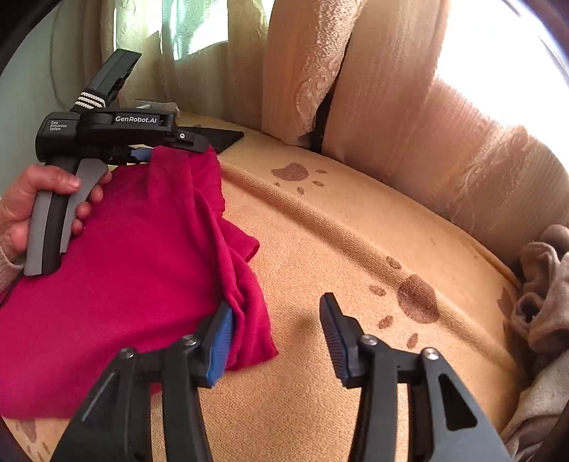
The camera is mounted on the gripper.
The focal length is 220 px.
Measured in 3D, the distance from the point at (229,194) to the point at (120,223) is 11 cm.
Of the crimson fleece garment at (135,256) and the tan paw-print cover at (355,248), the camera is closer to the crimson fleece garment.
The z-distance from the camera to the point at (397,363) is 7 cm.
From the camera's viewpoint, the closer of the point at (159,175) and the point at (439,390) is the point at (439,390).
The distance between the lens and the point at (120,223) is 15 cm.
